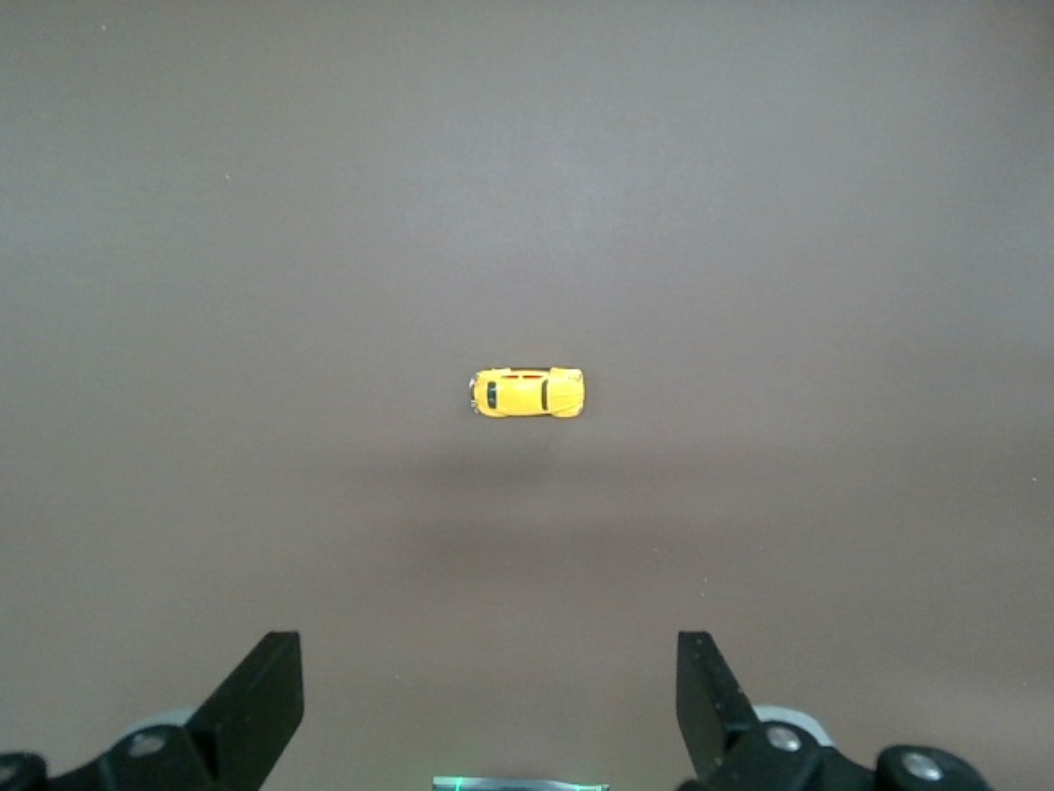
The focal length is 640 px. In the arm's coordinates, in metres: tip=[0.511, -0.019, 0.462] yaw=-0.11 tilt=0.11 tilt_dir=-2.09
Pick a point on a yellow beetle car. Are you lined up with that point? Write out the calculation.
Yellow beetle car: at (499, 391)
Spot straight below the gripper: (542, 379)
Offset right in the image: about -0.039 m
Offset up in the image: about -0.009 m
Image right, in the arm's axes = (cos(yaw), sin(yaw)) = (cos(-0.11), sin(-0.11)) = (0.994, -0.110)
Image up, in the arm's axes = (-sin(yaw), cos(yaw)) = (0.110, 0.994)
Move = offset right * image right + offset up * image up = -0.039 * (0.994, -0.110) + (-0.009) * (0.110, 0.994) = (-0.040, -0.005) m
Target = tip + move = (0.511, -0.019) + (-0.040, -0.005) = (0.471, -0.024) m
Distance to move = sqrt((-0.040)^2 + (-0.005)^2) = 0.040 m
Lined up (within 0.02 m)? 0.040 >= 0.02, so no
